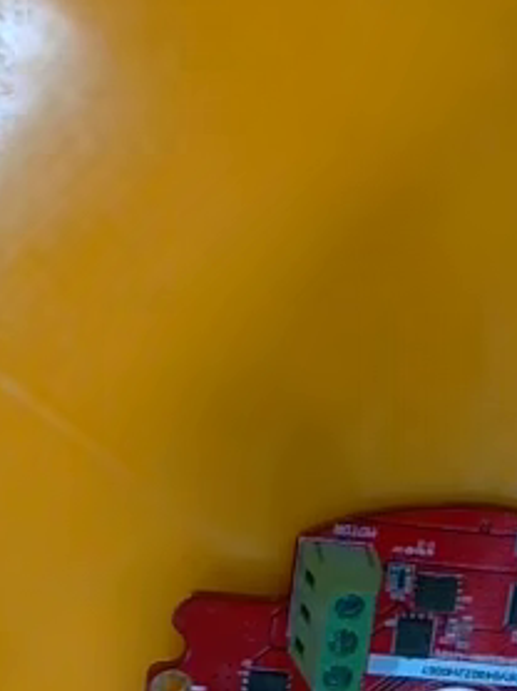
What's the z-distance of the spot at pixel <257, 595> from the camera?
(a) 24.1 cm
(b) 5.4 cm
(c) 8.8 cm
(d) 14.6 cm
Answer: (d) 14.6 cm
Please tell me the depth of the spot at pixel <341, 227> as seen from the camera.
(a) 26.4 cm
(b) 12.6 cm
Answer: (b) 12.6 cm
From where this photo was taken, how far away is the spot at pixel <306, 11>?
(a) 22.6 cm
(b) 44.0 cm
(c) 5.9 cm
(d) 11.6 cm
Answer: (d) 11.6 cm
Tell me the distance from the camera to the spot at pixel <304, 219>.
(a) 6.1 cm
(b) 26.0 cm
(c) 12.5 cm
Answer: (c) 12.5 cm
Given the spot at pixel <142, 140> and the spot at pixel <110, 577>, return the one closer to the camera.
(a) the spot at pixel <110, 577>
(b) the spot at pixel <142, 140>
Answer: (b) the spot at pixel <142, 140>
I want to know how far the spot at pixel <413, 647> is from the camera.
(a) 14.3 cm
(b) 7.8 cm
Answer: (a) 14.3 cm
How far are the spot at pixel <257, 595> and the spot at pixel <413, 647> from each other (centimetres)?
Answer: 2.4 cm
